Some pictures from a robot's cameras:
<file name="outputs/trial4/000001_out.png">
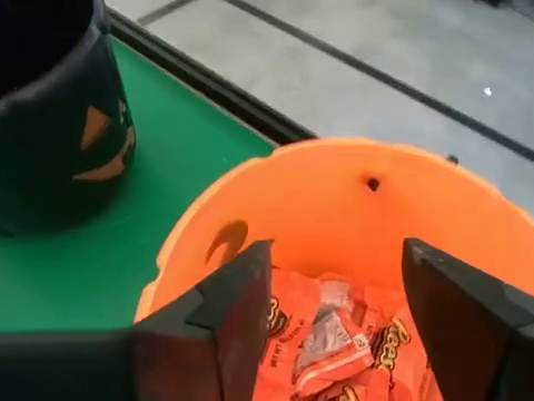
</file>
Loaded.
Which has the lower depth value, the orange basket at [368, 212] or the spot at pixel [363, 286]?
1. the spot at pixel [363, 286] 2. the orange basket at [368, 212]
2. the orange basket at [368, 212]
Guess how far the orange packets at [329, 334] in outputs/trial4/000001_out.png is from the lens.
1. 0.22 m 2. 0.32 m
1. 0.22 m
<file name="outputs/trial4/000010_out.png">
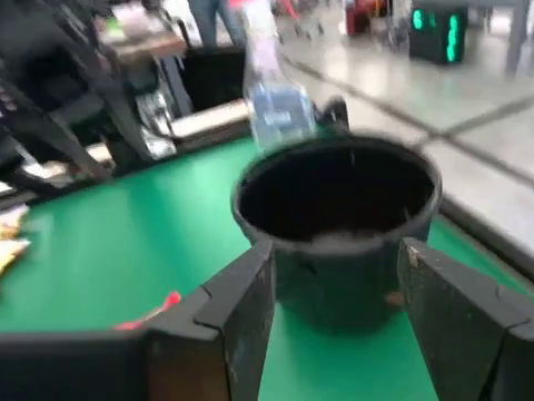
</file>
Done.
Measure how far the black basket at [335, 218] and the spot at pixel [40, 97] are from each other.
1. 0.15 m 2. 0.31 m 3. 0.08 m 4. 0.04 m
2. 0.31 m
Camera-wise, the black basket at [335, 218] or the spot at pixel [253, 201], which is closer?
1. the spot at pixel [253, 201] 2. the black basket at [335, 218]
1. the spot at pixel [253, 201]
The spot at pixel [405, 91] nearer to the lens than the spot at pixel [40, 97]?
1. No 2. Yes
1. No
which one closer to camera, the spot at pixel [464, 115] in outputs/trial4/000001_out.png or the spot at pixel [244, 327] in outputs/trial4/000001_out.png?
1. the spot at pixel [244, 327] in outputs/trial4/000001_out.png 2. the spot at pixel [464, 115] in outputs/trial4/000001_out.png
1. the spot at pixel [244, 327] in outputs/trial4/000001_out.png
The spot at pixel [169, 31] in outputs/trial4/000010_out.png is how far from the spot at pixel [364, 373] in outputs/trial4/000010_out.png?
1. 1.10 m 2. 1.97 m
2. 1.97 m
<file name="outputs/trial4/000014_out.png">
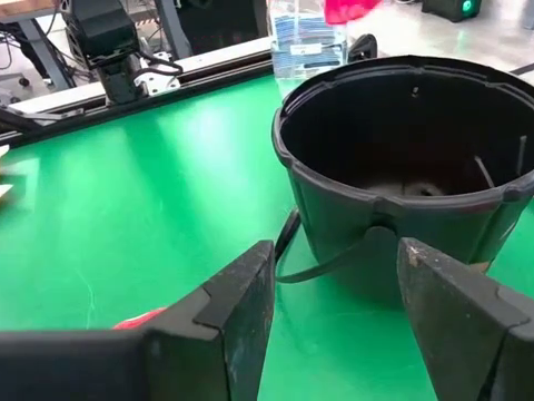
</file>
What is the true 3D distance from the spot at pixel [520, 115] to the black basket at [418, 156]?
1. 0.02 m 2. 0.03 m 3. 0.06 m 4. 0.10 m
4. 0.10 m
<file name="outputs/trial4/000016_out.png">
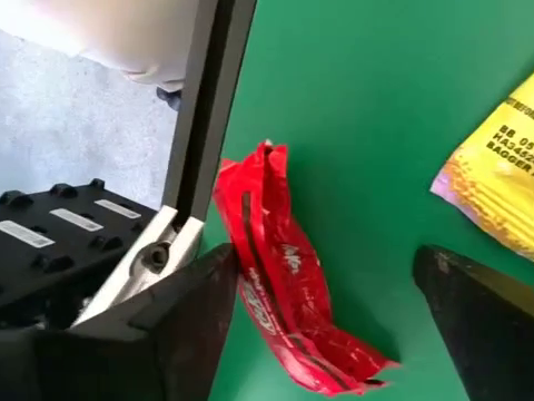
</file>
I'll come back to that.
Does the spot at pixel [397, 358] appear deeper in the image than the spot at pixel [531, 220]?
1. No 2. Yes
2. Yes
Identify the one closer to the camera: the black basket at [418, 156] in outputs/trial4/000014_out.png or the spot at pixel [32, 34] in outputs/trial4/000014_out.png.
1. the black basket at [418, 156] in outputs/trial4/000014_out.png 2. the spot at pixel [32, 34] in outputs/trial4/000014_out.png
1. the black basket at [418, 156] in outputs/trial4/000014_out.png
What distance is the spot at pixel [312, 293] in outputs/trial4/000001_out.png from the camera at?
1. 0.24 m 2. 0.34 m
1. 0.24 m
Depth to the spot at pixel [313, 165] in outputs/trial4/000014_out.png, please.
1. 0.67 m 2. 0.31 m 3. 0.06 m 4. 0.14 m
2. 0.31 m
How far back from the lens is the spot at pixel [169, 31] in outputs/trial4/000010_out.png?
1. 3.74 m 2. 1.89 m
2. 1.89 m
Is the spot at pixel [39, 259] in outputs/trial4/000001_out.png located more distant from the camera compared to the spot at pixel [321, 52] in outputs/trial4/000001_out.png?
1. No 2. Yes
1. No
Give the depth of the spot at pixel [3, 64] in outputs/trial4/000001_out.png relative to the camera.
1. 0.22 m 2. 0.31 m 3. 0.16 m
2. 0.31 m
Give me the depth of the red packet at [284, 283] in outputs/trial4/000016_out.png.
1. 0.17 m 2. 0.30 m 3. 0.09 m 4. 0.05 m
3. 0.09 m
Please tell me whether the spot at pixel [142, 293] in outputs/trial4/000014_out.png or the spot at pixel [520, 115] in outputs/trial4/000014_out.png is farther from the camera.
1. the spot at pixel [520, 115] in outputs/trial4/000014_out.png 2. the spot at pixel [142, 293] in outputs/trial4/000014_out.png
2. the spot at pixel [142, 293] in outputs/trial4/000014_out.png
